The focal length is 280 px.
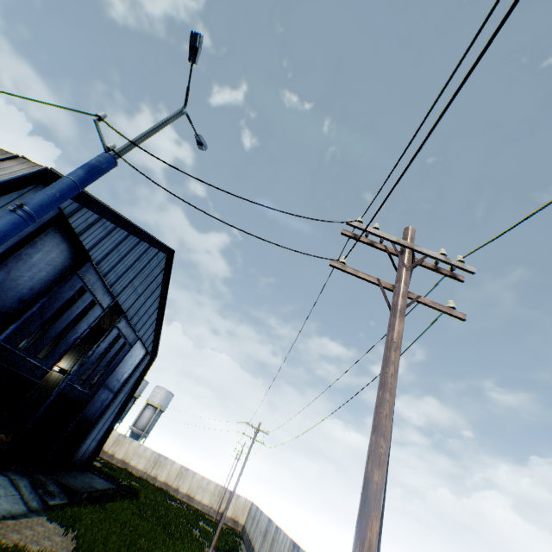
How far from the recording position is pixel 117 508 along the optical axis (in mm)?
20688

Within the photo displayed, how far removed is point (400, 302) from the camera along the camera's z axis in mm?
4211

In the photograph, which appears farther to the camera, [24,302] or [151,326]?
[151,326]

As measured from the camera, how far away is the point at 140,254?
20.2m

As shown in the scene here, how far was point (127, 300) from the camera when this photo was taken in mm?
21000

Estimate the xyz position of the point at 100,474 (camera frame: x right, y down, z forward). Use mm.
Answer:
(-18512, 20968, 29109)

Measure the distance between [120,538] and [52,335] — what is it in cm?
1207

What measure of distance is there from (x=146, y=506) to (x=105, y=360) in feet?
53.4

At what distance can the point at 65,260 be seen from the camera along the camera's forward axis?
14883 millimetres

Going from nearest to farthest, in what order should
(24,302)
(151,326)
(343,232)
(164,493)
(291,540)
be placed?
(343,232) < (24,302) < (291,540) < (151,326) < (164,493)

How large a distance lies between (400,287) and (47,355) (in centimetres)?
1903

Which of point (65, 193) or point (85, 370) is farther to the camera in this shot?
point (85, 370)

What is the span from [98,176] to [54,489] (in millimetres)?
23550

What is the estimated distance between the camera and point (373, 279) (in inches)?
183

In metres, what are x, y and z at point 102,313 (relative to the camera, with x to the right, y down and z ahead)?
(-11.70, 2.53, 18.58)

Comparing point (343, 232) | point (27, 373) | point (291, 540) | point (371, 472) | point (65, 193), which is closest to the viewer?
point (371, 472)

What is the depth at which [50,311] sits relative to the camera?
47.6 ft

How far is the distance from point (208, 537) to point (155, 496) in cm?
968

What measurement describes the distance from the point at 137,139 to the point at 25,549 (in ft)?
52.0

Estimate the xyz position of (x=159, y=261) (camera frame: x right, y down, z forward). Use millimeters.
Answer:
(-9792, -1192, 23125)

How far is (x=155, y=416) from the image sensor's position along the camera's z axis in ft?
167

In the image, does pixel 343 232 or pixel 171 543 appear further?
pixel 171 543

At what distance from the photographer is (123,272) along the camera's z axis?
19.2m
